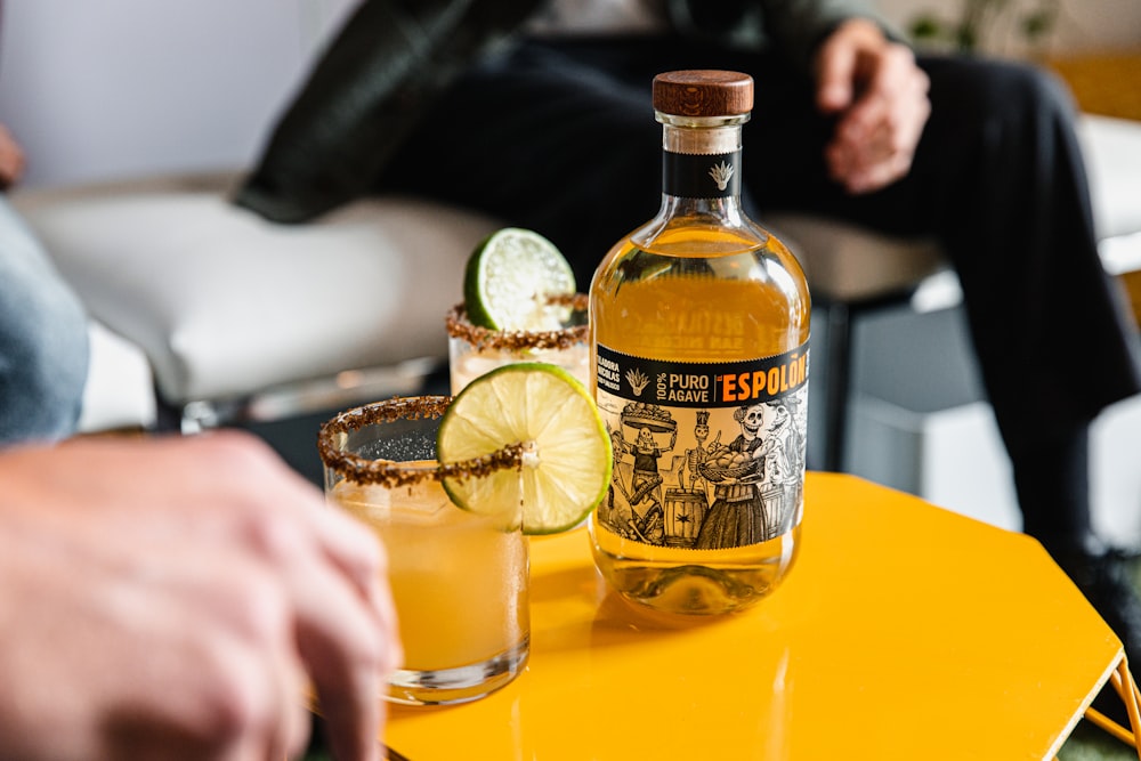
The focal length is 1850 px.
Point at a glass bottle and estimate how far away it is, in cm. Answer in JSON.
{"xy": [700, 372], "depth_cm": 73.6}
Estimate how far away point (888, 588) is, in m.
0.819
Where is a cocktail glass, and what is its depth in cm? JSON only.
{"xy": [433, 551], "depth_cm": 70.4}
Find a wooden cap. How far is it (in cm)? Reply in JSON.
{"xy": [703, 92], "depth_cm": 71.6}
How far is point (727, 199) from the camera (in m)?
0.751
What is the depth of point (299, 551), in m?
0.513
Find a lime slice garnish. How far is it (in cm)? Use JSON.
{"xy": [543, 442], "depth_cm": 72.3}
